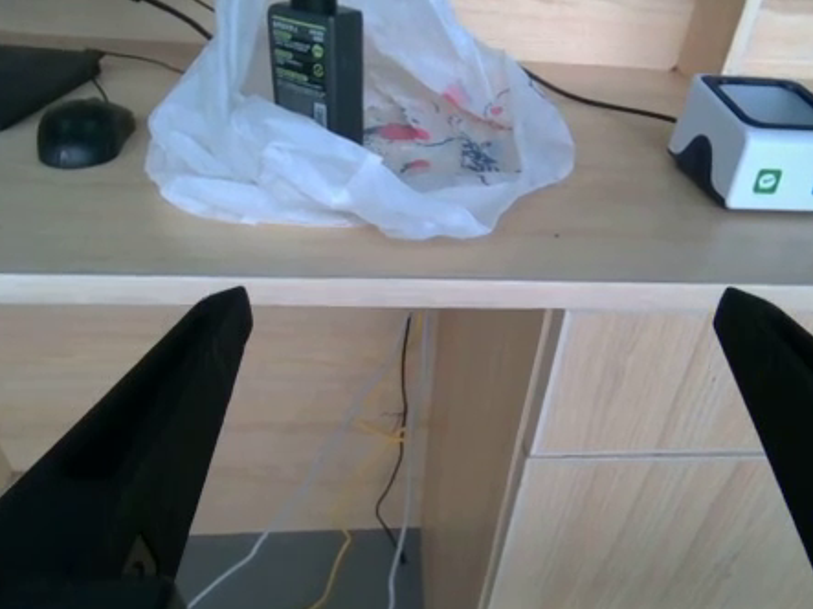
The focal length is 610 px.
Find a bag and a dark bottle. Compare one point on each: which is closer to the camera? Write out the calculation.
Bag: pixel (467, 142), depth ≈ 49.4 cm
Dark bottle: pixel (316, 26), depth ≈ 40.5 cm
Comparison: 40.5 < 49.4
Closer: dark bottle
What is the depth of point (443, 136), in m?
0.501
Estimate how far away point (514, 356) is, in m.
0.448
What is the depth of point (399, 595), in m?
1.145
